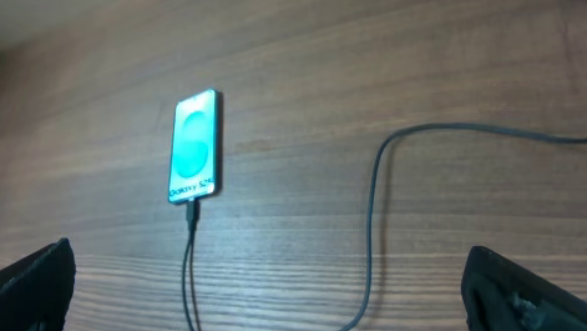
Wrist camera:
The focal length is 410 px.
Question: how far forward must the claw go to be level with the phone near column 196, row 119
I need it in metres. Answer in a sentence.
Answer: For the fingertips to be even with the phone near column 196, row 119, the arm must advance 0.402 metres.

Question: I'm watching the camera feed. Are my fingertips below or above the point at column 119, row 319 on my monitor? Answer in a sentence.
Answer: The fingertips appear above the point at column 119, row 319 in the picture.

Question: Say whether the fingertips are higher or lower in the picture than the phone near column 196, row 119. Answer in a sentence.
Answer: In the picture, the fingertips appear lower than the phone near column 196, row 119.

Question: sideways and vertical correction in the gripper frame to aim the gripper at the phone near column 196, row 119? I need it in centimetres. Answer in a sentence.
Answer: The in-plane displacement from the gripper axis to the phone near column 196, row 119 amounts to 9.7 centimetres to the left and 15.0 centimetres down.

